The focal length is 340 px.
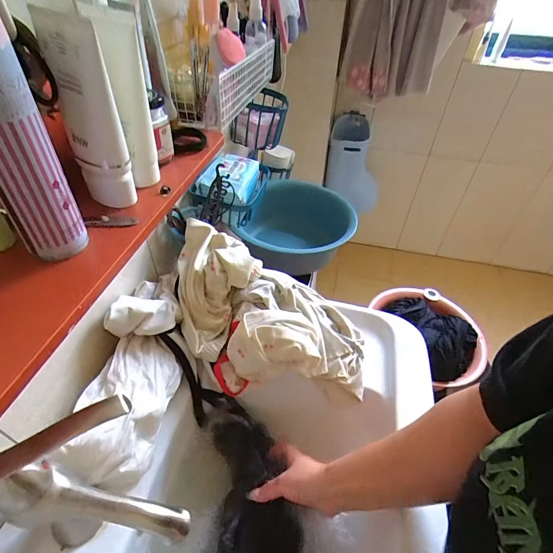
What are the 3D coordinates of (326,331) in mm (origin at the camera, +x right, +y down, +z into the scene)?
(77, 85, 531)

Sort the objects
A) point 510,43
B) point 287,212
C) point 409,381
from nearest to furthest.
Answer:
point 409,381 < point 287,212 < point 510,43

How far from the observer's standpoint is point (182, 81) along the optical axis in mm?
468

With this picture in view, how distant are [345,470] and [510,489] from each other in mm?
207

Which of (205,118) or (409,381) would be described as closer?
(205,118)

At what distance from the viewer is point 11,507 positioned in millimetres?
274

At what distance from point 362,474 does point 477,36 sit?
137.5 centimetres

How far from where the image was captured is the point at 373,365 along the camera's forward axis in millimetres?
589

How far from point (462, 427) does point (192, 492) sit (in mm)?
353

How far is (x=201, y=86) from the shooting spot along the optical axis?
45.1cm

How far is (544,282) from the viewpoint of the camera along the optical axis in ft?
6.251

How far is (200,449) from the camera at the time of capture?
1.664 feet

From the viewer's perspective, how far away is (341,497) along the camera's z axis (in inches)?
15.60

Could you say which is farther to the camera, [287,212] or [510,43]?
[510,43]

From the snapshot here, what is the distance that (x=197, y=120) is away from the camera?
49.2cm

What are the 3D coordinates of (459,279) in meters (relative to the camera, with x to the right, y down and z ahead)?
(1.096, 0.018, 2.059)

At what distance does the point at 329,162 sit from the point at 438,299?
2.542 ft

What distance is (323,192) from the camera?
0.904 m

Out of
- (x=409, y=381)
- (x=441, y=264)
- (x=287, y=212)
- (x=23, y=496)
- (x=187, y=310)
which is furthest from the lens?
(x=441, y=264)

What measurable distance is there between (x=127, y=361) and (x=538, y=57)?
1.641 m

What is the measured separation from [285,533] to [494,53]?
1.581 meters

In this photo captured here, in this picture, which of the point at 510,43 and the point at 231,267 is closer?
the point at 231,267

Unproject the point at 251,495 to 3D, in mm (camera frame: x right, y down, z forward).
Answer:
(-33, 291, 457)
